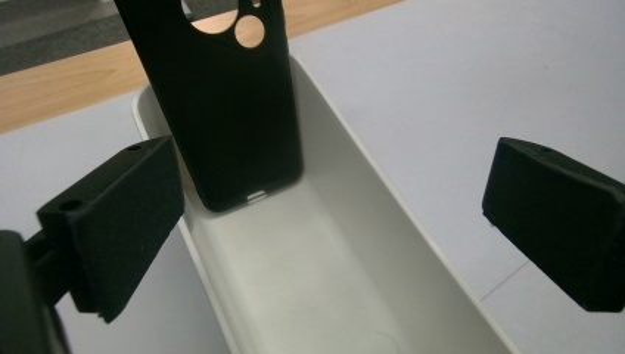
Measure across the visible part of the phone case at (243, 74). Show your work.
Physical size ≈ 7.8 cm
Opposite edges: (163, 109), (287, 55)
Apparent size = √((287 − 163)² + (109 − 55)²) = 135 px
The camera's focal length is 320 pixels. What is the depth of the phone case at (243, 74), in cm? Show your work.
Depth = focal length × physical size / apparent size = 320 × 7.8 / 135 = 18.5 cm
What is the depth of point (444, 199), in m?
0.262
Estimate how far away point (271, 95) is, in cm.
20.1
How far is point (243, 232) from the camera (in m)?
0.232
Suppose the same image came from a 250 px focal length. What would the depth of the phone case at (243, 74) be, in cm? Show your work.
Depth = focal length × physical size / apparent size = 250 × 7.8 / 135 = 14.4 cm
